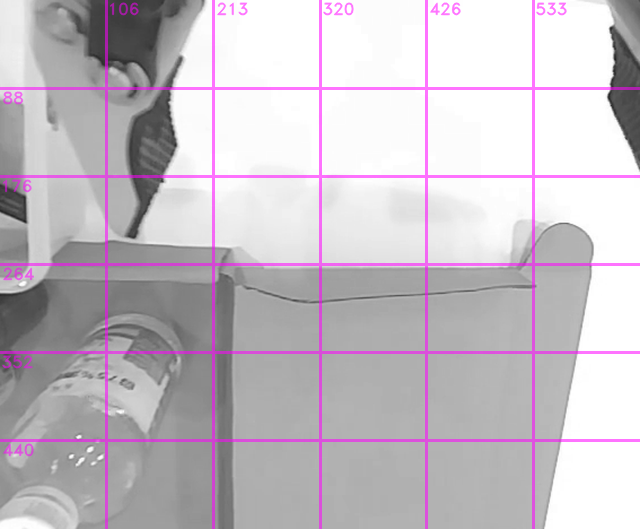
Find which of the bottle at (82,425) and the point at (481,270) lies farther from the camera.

point at (481,270)

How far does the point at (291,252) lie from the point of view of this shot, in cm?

39.0

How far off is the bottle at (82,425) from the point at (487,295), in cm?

26.6

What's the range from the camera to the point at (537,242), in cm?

36.6

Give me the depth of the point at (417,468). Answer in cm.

40.5

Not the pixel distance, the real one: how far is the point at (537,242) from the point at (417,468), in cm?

19.2

